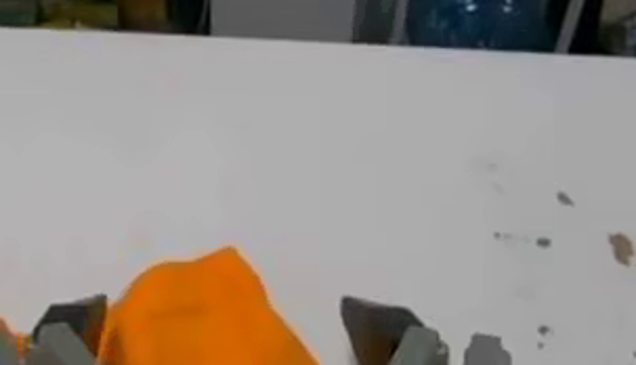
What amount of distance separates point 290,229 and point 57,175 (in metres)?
0.110

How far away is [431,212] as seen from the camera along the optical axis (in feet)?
1.018

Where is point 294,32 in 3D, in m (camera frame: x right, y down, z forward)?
(-0.053, -0.318, 1.471)

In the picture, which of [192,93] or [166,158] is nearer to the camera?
[166,158]

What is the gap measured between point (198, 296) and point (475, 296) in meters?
0.105

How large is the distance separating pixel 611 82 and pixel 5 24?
5.437ft

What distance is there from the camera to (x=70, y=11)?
168.8cm

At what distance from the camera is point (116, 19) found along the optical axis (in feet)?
5.595

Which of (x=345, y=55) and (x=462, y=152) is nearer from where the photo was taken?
(x=462, y=152)

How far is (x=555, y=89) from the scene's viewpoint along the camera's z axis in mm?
392

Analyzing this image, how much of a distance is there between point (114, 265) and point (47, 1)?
162.3cm

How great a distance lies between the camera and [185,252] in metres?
0.277

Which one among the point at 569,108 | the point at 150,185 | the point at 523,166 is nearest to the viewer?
the point at 150,185

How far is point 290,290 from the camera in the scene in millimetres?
269

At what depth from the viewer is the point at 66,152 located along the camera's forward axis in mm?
318

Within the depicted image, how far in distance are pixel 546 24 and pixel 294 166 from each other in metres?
1.380

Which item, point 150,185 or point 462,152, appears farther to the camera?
point 462,152

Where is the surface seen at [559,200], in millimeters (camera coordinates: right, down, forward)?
(102, 7, 324)

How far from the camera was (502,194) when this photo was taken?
32.3 centimetres

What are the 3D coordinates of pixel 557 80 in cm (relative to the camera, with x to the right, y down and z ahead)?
(12.5, -5.5, 39.8)

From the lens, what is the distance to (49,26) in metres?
1.677

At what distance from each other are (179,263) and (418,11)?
55.70 inches

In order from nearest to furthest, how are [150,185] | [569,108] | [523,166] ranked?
[150,185], [523,166], [569,108]
